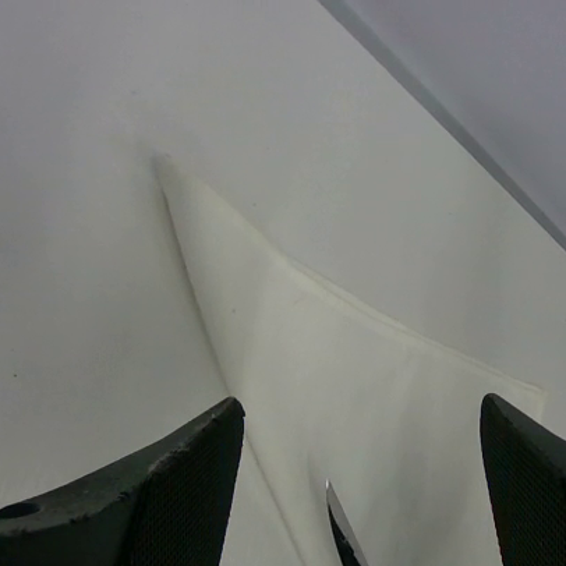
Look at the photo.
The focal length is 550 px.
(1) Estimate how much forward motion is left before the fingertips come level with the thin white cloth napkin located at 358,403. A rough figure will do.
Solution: around 13 cm
